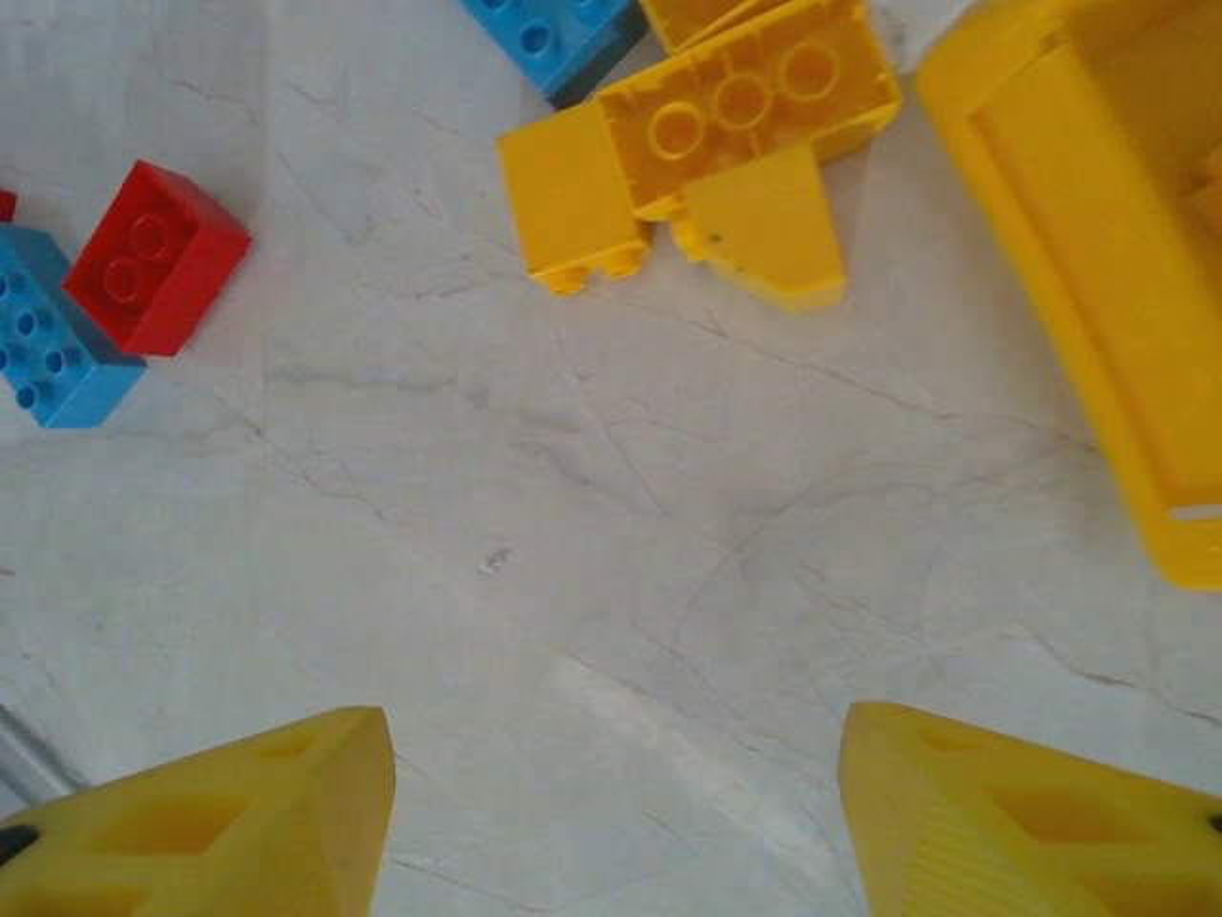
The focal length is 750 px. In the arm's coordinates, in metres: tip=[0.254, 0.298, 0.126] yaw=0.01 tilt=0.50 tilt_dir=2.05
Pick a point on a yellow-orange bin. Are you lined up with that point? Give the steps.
Yellow-orange bin: at (1108, 251)
Going straight down, the gripper lands at: (711, 582)
Gap right in the picture ≈ 0.080 m
Gap up in the picture ≈ 0.073 m
Picture right, in the arm's axes = (cos(yaw), sin(yaw)) = (cos(0.01), sin(0.01)) = (1.000, 0.010)
Picture up, in the arm's axes = (-sin(yaw), cos(yaw)) = (-0.010, 1.000)
Move = gap right × picture right + gap up × picture up = 0.080 × (1.000, 0.010) + 0.073 × (-0.010, 1.000) = (0.079, 0.074) m
Target = tip + move = (0.254, 0.298) + (0.079, 0.074) = (0.333, 0.372) m
Length of the move = √(0.079² + 0.074²) = 0.108 m
Lined up (within 0.02 m)? 0.108 ≥ 0.02, so no
